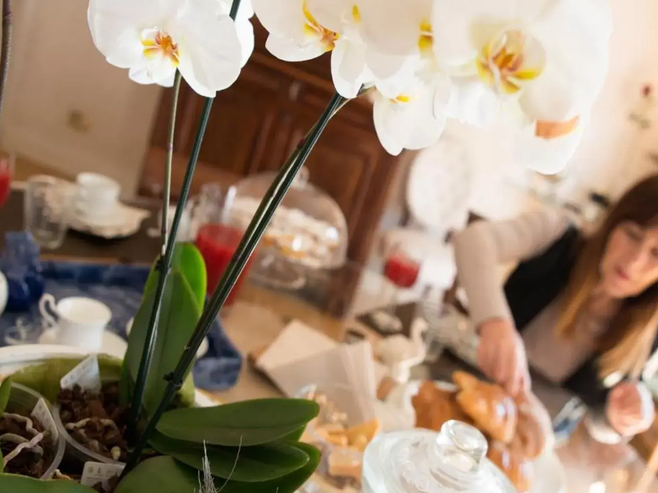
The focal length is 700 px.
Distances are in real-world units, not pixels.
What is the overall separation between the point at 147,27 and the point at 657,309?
157cm

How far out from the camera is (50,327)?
3.09 ft

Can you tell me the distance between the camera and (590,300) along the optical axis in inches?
68.3

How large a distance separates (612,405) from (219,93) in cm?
242

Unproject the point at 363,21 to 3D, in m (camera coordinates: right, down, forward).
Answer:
(0.02, -0.11, 0.33)

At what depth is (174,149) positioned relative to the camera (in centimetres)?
340

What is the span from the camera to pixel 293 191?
1791mm

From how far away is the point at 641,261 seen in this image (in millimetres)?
1578

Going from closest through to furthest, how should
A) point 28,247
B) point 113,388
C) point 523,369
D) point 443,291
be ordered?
point 113,388
point 28,247
point 523,369
point 443,291

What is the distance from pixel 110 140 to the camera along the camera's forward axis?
3914 millimetres

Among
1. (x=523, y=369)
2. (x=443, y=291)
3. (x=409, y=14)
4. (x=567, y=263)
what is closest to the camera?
(x=409, y=14)

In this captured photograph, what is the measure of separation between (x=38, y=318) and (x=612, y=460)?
3.20 feet

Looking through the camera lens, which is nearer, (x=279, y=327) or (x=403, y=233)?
(x=279, y=327)

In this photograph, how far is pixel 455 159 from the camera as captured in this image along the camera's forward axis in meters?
3.89

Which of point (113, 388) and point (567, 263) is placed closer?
point (113, 388)

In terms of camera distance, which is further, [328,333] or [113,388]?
[328,333]

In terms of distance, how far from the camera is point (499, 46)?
32cm

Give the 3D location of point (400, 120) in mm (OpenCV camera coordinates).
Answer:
(43, -75, 412)

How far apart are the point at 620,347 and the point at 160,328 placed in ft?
4.66

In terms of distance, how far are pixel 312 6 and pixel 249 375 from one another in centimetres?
77

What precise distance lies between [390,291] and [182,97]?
181cm

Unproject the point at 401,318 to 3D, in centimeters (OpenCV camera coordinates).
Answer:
(15, 15, 145)

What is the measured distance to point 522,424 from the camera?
99 cm
